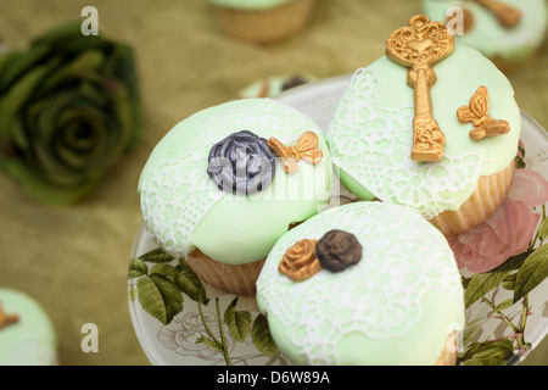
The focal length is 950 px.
1. 50 centimetres: is the spot at pixel (205, 138) farther than that from the camera?
nope
2. 26 centimetres: is the gold butterfly decoration @ (481, 116) farther than that from the camera?
yep
3. 44 centimetres: is the gold fondant key @ (421, 78) farther than that from the camera?
nope
